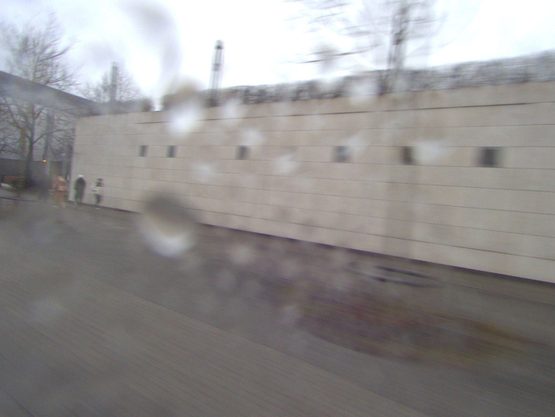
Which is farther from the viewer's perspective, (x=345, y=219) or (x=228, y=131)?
(x=228, y=131)

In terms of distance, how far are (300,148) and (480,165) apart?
6.41 metres

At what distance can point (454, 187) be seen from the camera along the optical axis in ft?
34.6

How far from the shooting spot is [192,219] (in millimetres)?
16955

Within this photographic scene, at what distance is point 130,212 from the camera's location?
780 inches

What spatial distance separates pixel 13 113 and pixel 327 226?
2725 cm

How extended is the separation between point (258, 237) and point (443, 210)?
707cm

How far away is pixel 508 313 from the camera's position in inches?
225

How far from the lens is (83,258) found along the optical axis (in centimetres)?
682

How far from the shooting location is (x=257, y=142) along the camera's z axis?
1505 cm

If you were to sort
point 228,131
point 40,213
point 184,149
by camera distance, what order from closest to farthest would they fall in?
1. point 40,213
2. point 228,131
3. point 184,149

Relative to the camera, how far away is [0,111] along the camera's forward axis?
26440 mm

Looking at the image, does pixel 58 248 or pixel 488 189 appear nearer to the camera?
pixel 58 248

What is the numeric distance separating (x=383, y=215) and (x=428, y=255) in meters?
1.93

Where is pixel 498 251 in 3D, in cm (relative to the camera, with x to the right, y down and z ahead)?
(650, 121, 980)

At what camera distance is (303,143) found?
13728 mm

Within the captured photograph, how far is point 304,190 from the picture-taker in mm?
13538

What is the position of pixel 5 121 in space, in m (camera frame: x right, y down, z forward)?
(-21.30, -6.53, 27.88)

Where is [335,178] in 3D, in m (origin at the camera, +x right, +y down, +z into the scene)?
(2.19, -1.09, 12.86)

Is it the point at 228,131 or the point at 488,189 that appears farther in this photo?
the point at 228,131

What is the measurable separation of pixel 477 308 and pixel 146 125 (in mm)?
18365

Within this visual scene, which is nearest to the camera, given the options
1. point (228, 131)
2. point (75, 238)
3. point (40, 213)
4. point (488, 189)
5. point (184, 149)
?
point (75, 238)

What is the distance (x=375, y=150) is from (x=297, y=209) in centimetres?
371
